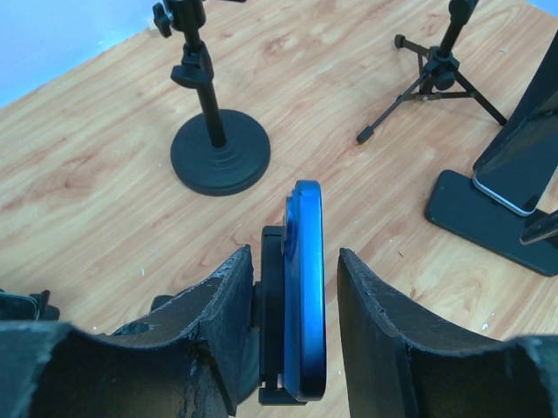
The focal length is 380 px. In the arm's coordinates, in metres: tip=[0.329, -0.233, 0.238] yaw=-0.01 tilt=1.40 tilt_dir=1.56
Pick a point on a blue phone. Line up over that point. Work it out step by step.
Blue phone: pixel (303, 218)
Spot straight below the gripper: (295, 255)
Offset right in the picture ≈ 0.003 m
Offset up in the picture ≈ -0.002 m
Picture right, in the arm's axes = (cos(yaw), sin(yaw)) = (cos(-0.01), sin(-0.01)) = (1.000, -0.010)
Picture up, in the arm's axes = (-sin(yaw), cos(yaw)) = (0.010, 1.000)
Move = offset right × picture right + offset up × picture up = 0.003 × (1.000, -0.010) + (-0.002) × (0.010, 1.000) = (0.003, -0.002) m
Target = tip + move = (0.329, -0.233) + (0.003, -0.002) = (0.332, -0.235) m
Distance to move = √(0.003² + (-0.002)²) = 0.004 m
Lined up to begin with (within 0.02 m)? 0.004 < 0.02, so yes
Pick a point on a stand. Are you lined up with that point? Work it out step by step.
Stand: pixel (221, 150)
Spot straight below the gripper: (295, 255)
Offset right in the picture ≈ -0.084 m
Offset up in the picture ≈ 0.203 m
Picture right, in the arm's axes = (cos(yaw), sin(yaw)) = (cos(-0.01), sin(-0.01)) = (1.000, -0.010)
Picture up, in the arm's axes = (-sin(yaw), cos(yaw)) = (0.010, 1.000)
Move = offset right × picture right + offset up × picture up = -0.084 × (1.000, -0.010) + 0.203 × (0.010, 1.000) = (-0.082, 0.204) m
Target = tip + move = (0.329, -0.233) + (-0.082, 0.204) = (0.247, -0.029) m
Distance to move = √((-0.082)² + 0.204²) = 0.220 m
Lined up (within 0.02 m)? 0.220 ≥ 0.02, so no
